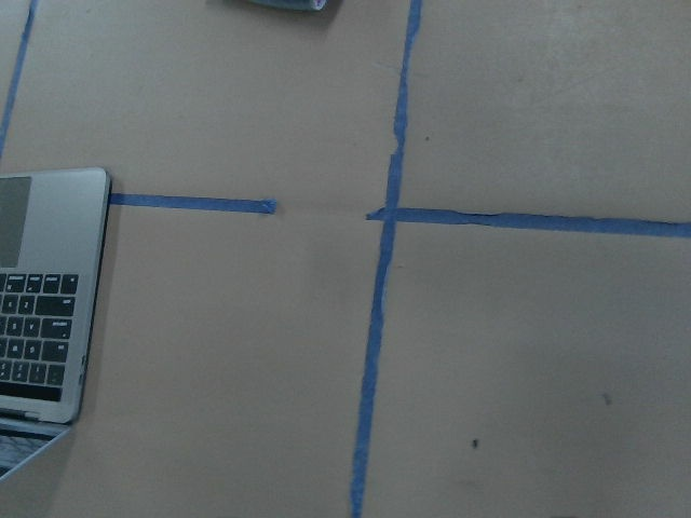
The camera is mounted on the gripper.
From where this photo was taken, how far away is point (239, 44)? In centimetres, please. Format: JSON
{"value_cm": 42.2}
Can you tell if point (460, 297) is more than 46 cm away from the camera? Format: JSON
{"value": false}
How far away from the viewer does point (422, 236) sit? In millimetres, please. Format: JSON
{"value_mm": 346}
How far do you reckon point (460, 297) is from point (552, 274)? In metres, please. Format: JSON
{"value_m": 0.059}
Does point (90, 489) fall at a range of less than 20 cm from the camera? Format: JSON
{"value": false}
